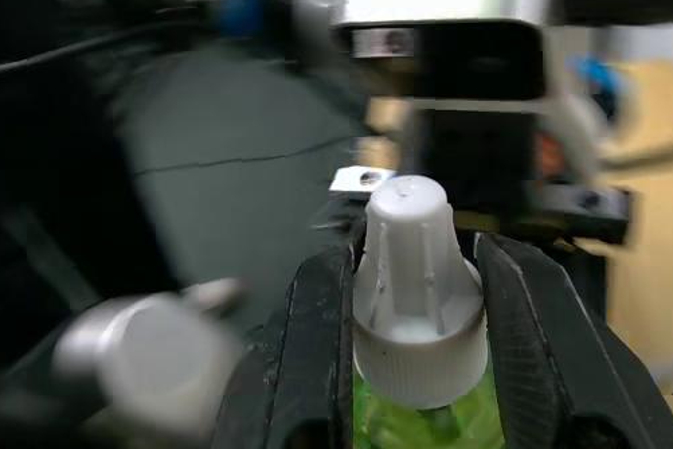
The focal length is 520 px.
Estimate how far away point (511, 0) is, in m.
0.10
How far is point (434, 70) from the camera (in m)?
0.12
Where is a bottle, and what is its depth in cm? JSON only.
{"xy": [426, 373], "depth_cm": 9.6}
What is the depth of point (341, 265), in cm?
8.2
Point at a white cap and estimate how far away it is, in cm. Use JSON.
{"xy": [419, 330], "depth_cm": 9.1}
